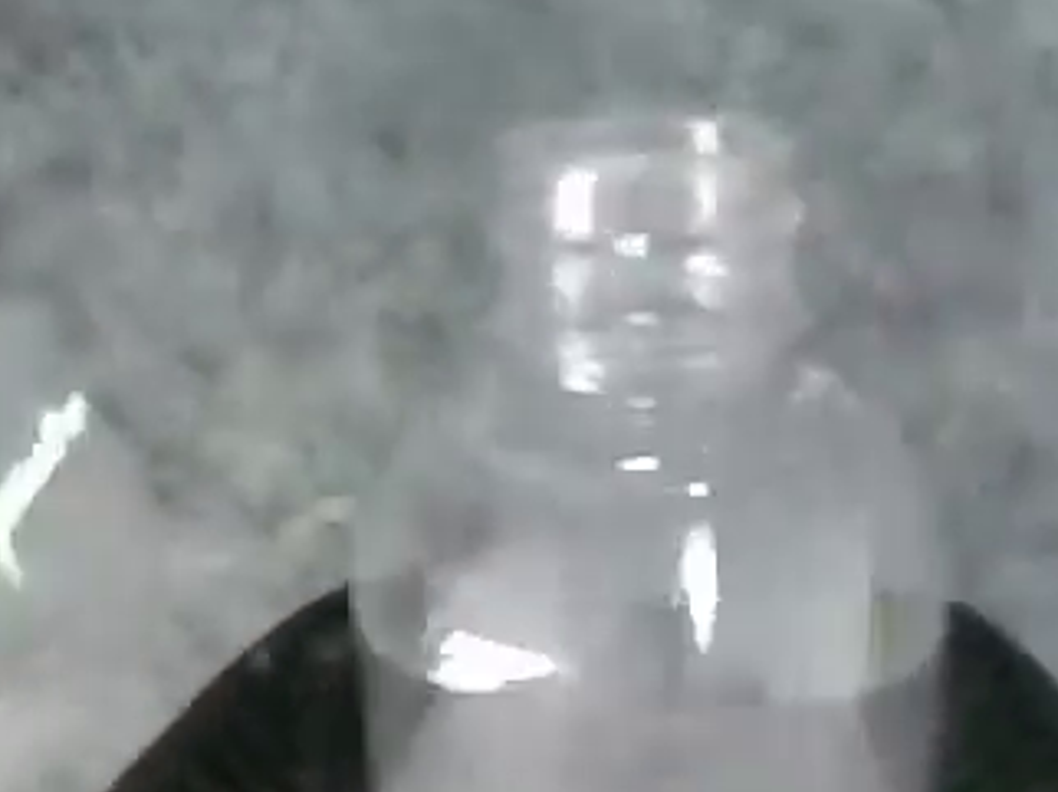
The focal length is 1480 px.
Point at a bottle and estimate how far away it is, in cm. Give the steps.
Pixel: (645, 580)
Edge pixels: (367, 641), (936, 655)
Size in the image = √((936 - 367)² + (655 - 641)²) = 569 px
Real size ≈ 4.7 cm
Depth = focal length × real size / size in the image = 1480 × 4.7 / 569 = 12.2 cm
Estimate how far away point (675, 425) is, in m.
0.12
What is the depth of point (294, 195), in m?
0.12
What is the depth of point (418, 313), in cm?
12.4
